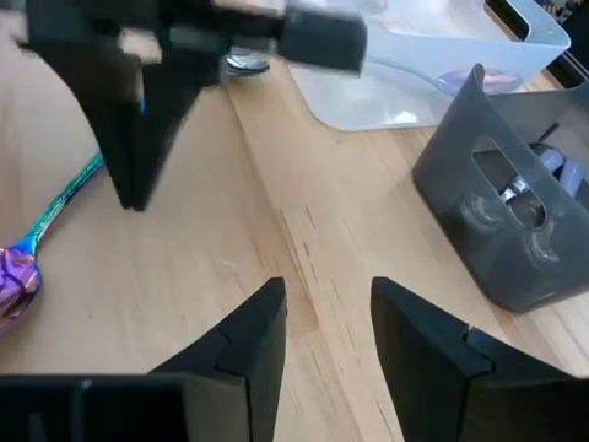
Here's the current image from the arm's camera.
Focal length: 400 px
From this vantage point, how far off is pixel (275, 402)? 85 millimeters
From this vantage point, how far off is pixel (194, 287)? 196 millimeters
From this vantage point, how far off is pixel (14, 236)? 184 millimeters
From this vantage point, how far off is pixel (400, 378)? 86 millimeters
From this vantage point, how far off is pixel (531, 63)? 300 millimeters
